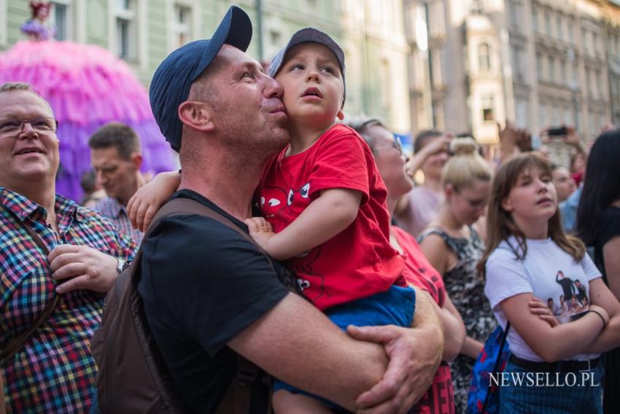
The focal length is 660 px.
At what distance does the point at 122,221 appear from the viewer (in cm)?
487

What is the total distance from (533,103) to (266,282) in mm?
44828

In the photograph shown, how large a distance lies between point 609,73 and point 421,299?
4792cm

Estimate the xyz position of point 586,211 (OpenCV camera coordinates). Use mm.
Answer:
(1602, 23, 3812)

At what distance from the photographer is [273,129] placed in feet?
7.14

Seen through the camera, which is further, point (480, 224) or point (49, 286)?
point (480, 224)

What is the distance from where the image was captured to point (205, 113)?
7.18 feet

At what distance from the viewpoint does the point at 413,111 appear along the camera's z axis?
38250 mm

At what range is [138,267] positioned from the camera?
6.48ft

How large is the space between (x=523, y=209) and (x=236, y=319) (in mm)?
2288

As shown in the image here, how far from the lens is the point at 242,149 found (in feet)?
7.17

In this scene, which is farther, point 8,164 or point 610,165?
point 610,165

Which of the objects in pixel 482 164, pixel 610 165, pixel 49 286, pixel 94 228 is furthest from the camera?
pixel 482 164

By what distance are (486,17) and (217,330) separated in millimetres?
42976

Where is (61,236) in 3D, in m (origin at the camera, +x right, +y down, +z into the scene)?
(-1.10, 0.13, 2.91)

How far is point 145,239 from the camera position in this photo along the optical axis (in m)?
1.94

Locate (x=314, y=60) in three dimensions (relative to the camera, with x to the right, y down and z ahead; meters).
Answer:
(0.01, -0.52, 2.31)

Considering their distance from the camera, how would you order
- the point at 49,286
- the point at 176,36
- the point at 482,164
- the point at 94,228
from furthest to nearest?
the point at 176,36 → the point at 482,164 → the point at 94,228 → the point at 49,286

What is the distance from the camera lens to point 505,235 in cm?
360

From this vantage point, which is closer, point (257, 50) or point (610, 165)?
point (610, 165)

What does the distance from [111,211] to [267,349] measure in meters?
3.45

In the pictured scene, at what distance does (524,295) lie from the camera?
10.5 ft

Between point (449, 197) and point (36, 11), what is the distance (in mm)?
6457
